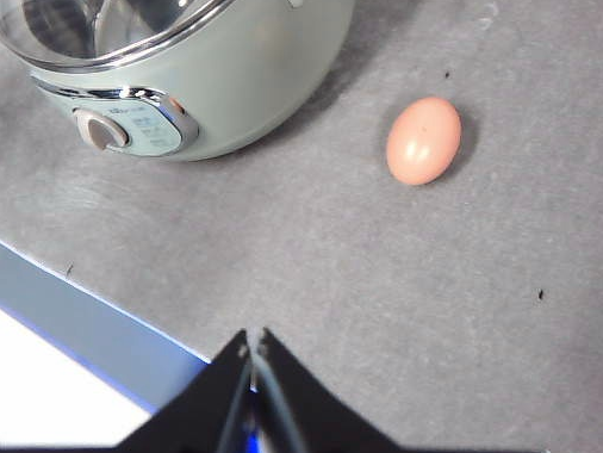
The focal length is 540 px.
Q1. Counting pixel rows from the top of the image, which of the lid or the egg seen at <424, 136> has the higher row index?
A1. The egg

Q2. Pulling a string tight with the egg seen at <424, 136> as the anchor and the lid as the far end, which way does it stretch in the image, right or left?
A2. Left

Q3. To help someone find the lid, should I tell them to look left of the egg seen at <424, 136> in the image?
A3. Yes

